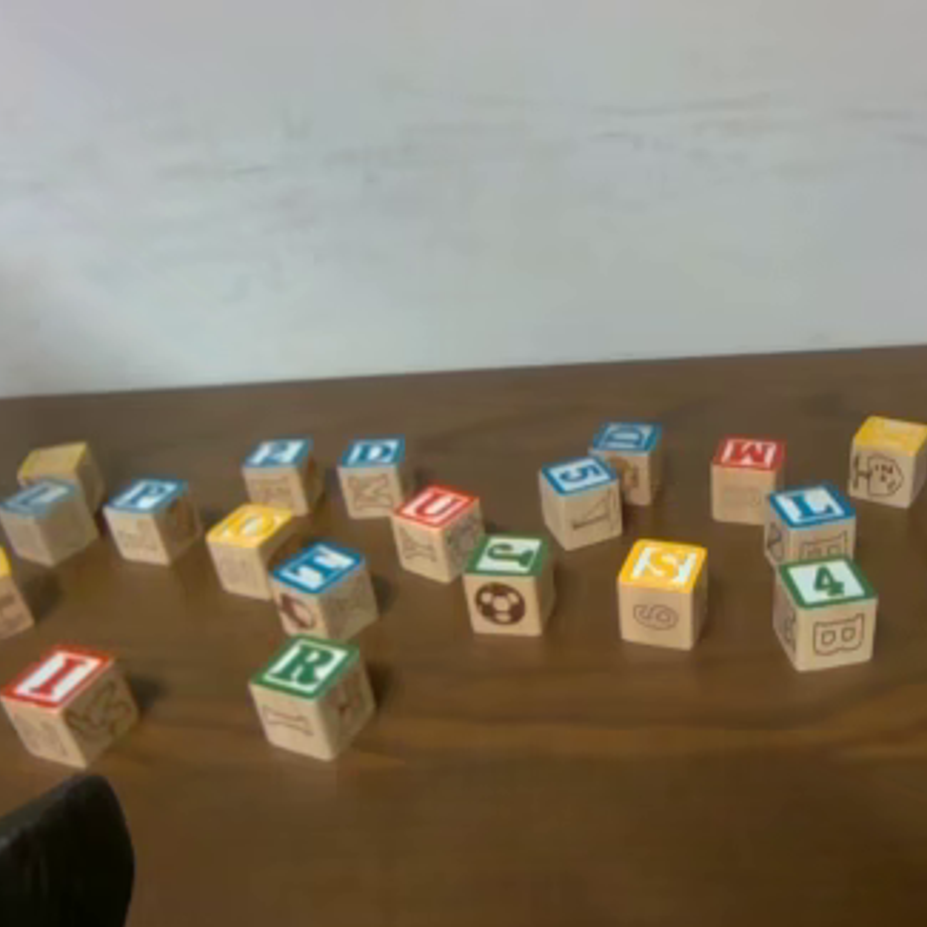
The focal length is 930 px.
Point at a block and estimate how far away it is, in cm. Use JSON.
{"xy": [69, 708], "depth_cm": 32.7}
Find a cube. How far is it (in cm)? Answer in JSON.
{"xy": [312, 688], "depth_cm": 32.0}
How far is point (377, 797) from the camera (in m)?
0.315
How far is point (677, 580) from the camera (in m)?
0.356
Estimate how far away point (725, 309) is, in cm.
59.7
